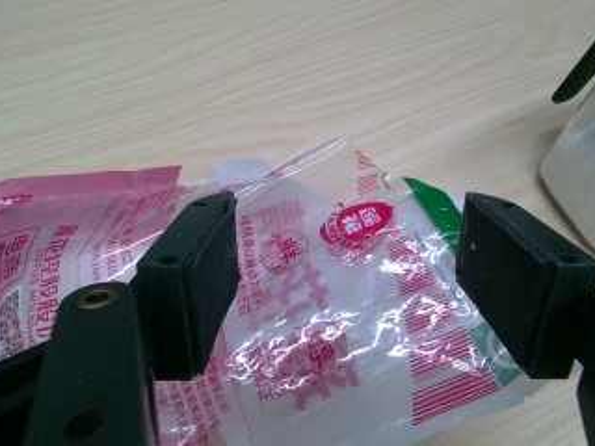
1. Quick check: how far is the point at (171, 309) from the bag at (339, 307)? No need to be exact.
approx. 0.08 meters
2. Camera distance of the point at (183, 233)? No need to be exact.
approx. 0.08 meters
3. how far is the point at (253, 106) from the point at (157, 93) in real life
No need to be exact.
approx. 0.06 meters
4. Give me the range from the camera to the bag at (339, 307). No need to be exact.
approx. 0.14 meters
